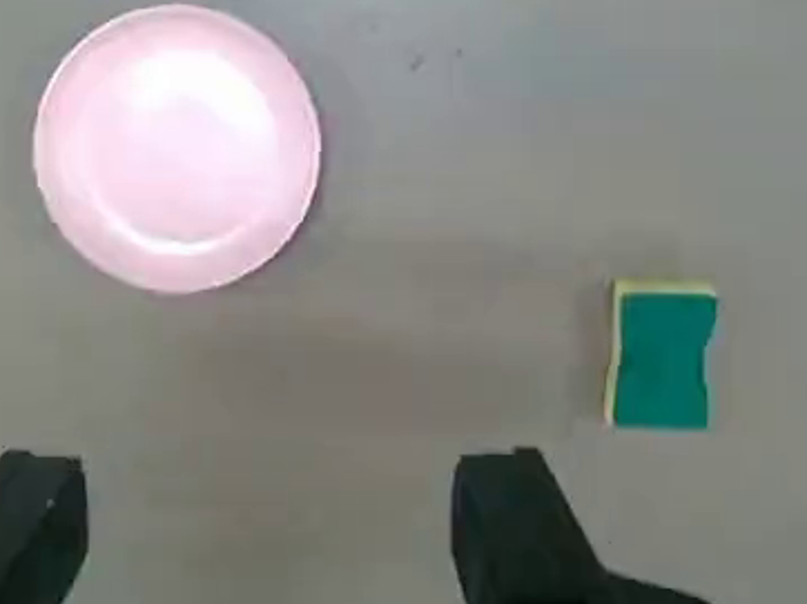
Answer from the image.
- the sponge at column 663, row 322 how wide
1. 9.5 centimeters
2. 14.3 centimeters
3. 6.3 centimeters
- 3. 6.3 centimeters
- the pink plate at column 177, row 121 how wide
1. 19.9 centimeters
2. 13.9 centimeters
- 1. 19.9 centimeters
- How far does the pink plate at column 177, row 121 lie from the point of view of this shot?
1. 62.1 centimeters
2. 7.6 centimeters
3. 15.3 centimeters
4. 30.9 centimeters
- 1. 62.1 centimeters
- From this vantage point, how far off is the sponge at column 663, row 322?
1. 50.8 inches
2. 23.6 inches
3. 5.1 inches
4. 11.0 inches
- 2. 23.6 inches
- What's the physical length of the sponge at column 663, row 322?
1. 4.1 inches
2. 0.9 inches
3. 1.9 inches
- 1. 4.1 inches
